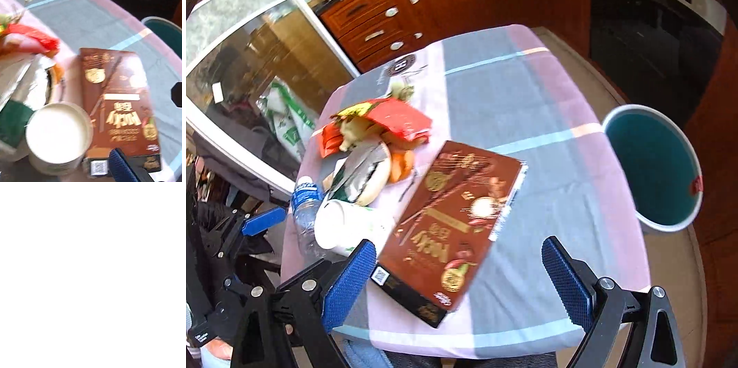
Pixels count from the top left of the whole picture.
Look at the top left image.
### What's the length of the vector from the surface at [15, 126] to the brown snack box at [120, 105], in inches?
5.7 inches

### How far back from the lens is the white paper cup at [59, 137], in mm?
140 millimeters

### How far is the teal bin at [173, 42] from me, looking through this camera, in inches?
21.5 inches

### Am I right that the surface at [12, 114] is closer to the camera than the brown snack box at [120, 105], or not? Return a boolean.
true

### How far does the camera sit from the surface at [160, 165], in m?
0.202 meters

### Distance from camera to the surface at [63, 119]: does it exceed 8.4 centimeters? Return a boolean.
true

